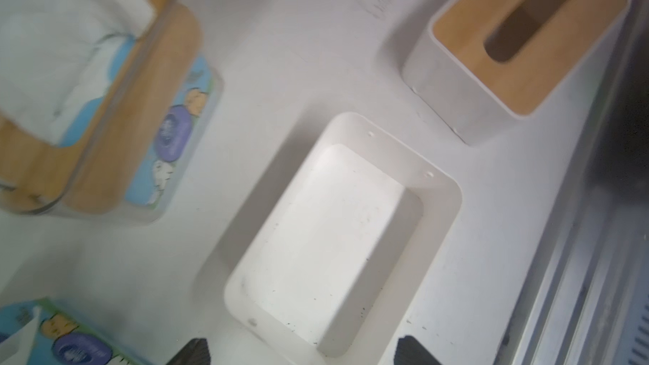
How far should the end effector advance along its axis to be level with the blue tissue paper pack at (57, 354)? (in m) Return JSON.
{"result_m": 0.052}
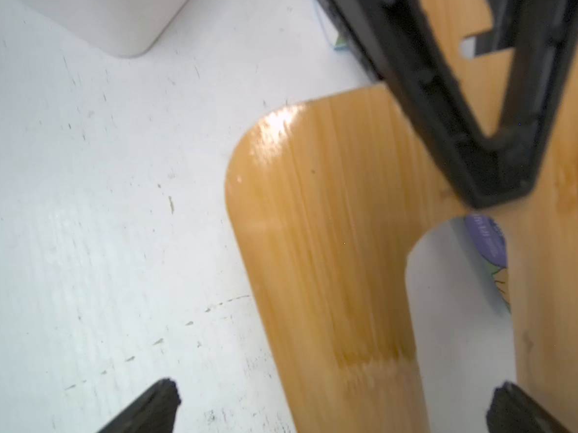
How far should the end effector advance along its axis to be level with the stiff bamboo lid at (339, 252)? (in m) Return JSON.
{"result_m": 0.011}
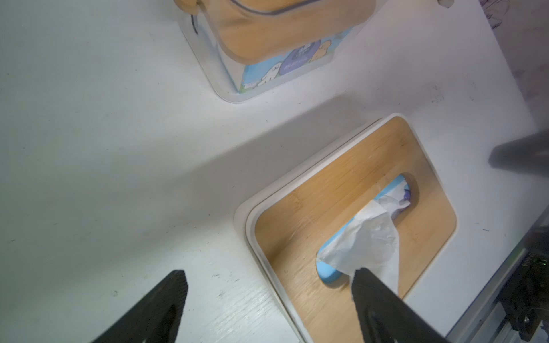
How far should the end effector advance along its axis to be level with the bamboo lid at (326, 190)? (in m) Return JSON.
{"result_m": 0.057}
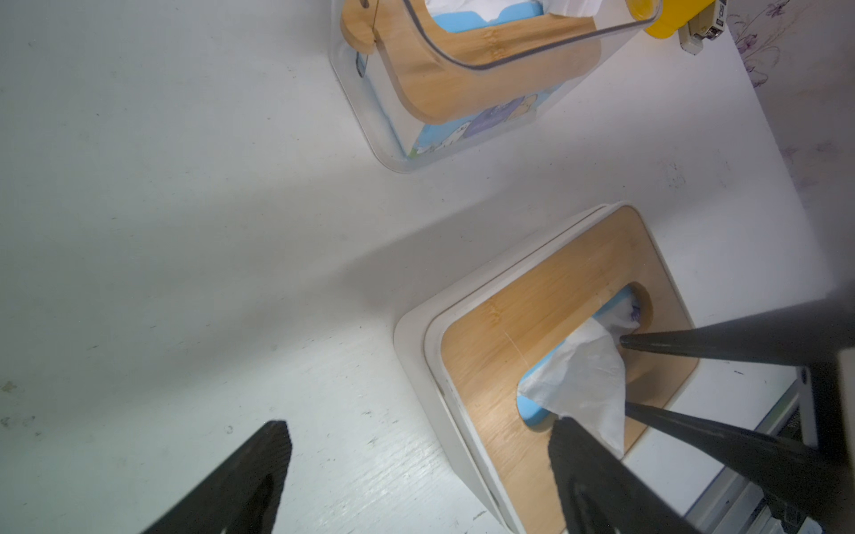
How far should the end effector advance along its axis to be level with the flat bamboo lid at (531, 300)? (in m) Return JSON.
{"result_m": 0.074}
